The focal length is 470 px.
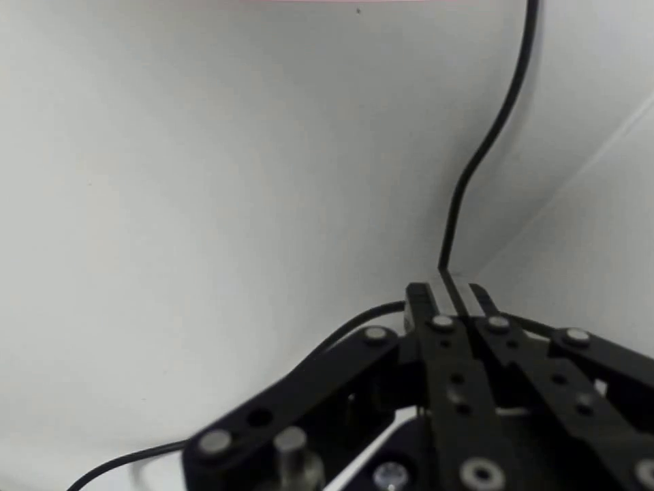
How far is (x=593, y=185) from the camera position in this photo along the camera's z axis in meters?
0.316

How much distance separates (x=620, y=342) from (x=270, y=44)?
26.2 centimetres

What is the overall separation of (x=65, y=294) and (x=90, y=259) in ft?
0.115

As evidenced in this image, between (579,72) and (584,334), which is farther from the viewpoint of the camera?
(579,72)

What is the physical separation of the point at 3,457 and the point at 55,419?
6.0 cm

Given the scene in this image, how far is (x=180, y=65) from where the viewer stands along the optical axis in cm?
29.0

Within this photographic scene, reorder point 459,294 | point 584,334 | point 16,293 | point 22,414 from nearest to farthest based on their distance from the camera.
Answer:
1. point 584,334
2. point 459,294
3. point 16,293
4. point 22,414

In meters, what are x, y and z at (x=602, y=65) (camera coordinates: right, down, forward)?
(0.186, -0.122, 0.305)

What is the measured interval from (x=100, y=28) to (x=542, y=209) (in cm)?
31.7

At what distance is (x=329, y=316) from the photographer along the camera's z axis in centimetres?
36.8

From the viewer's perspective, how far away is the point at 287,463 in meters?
0.086

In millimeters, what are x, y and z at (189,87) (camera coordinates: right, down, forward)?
(-85, -98, 295)

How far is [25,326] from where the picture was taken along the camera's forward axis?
35.4 cm

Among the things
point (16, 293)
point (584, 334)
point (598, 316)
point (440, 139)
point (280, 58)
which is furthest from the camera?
point (16, 293)

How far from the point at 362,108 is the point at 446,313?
0.207 m

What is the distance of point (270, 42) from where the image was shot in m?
0.288

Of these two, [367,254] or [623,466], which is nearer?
[623,466]

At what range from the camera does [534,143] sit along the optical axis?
32.3cm

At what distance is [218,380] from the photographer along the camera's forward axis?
38.5 centimetres

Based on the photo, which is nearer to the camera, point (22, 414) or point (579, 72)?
point (579, 72)

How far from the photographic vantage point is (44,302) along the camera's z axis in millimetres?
347

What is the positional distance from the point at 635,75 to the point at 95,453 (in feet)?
1.675

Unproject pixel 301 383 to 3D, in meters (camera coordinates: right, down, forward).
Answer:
(-0.005, 0.030, 0.103)
